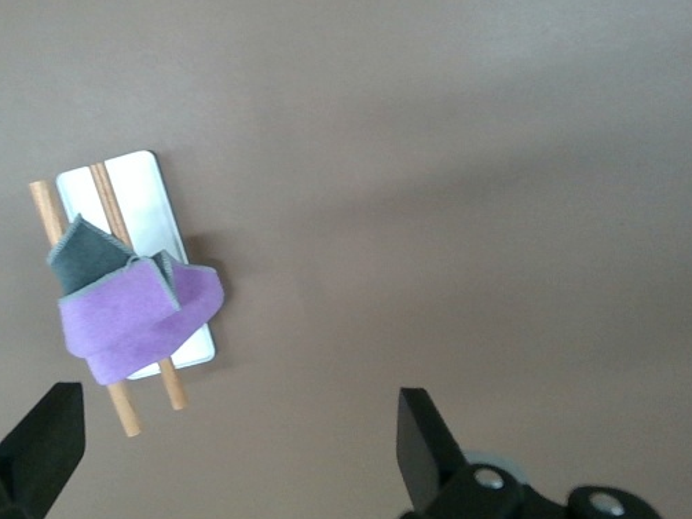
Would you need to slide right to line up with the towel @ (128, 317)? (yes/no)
no

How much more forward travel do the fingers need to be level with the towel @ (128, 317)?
0.282 m

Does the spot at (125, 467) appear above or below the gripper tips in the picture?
below

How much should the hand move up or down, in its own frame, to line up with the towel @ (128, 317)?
down: 0.051 m

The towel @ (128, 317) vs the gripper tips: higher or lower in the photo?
higher

